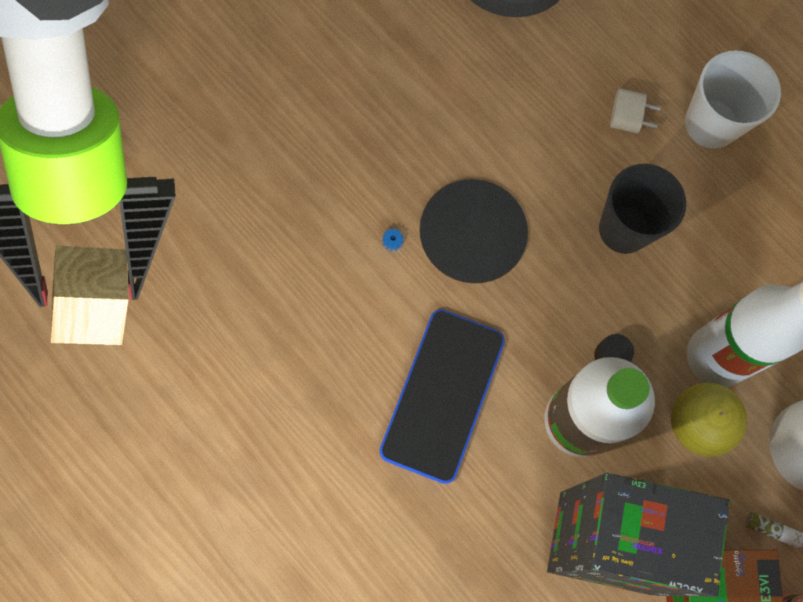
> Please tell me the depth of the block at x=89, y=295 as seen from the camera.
70.8 cm.
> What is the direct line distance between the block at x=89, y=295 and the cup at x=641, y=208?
53.9 cm.
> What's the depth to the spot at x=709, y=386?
93.6 cm.
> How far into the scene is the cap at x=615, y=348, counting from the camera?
96.5 cm.
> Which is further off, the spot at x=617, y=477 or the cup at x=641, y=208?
The cup at x=641, y=208.
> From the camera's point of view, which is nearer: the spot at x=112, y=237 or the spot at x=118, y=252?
The spot at x=118, y=252.
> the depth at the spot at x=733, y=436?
92.1 cm.
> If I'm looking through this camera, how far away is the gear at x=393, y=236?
99.7 cm.
